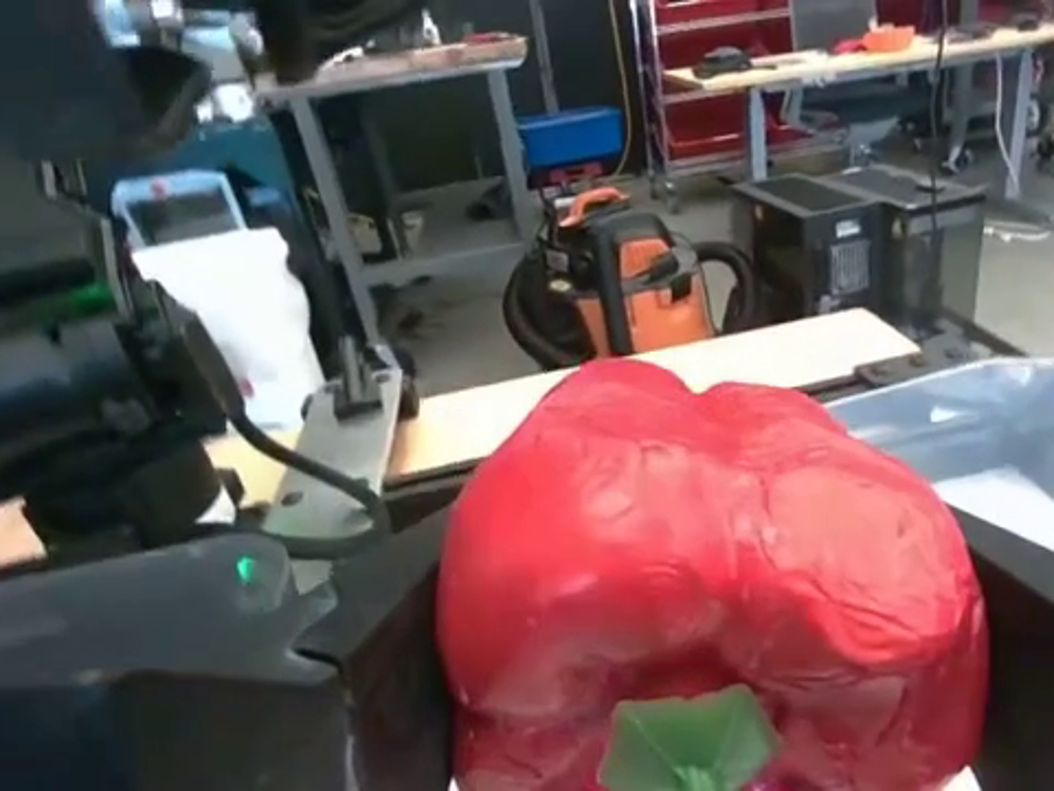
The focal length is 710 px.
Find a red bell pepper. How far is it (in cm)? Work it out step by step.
Pixel: (699, 552)
Edges: (440, 574), (976, 574)
Span in pixels = 976 - 440 = 536 px
Real span: about 5.7 cm
Distance from the camera = focal length * real span / span in pixels = 710 * 5.7 / 536 = 7.6 cm
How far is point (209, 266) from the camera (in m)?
1.85
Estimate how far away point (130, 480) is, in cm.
24.1
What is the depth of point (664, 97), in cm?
334.4
